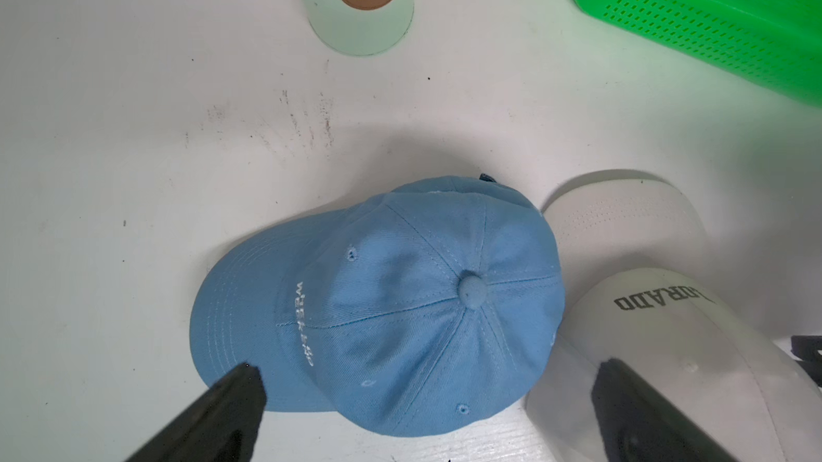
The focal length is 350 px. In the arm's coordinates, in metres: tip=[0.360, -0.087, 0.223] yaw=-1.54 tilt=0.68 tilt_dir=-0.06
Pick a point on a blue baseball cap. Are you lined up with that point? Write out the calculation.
Blue baseball cap: pixel (390, 306)
Spot straight below the gripper: (418, 317)
Offset right in the image ≈ -0.016 m
Offset up in the image ≈ 0.005 m
Image right, in the arm's axes = (cos(yaw), sin(yaw)) = (cos(-1.54), sin(-1.54)) = (0.031, -1.000)
Image up, in the arm's axes = (-sin(yaw), cos(yaw)) = (1.000, 0.031)
Move = offset right · image right + offset up · image up = -0.016 · (0.031, -1.000) + 0.005 · (1.000, 0.031) = (0.005, 0.016) m
Target = tip + move = (0.360, -0.087) + (0.005, 0.016) = (0.365, -0.071) m
Distance to move = √(0.005² + 0.016²) = 0.017 m
Lined up (within 0.02 m)? 0.017 < 0.02, so yes
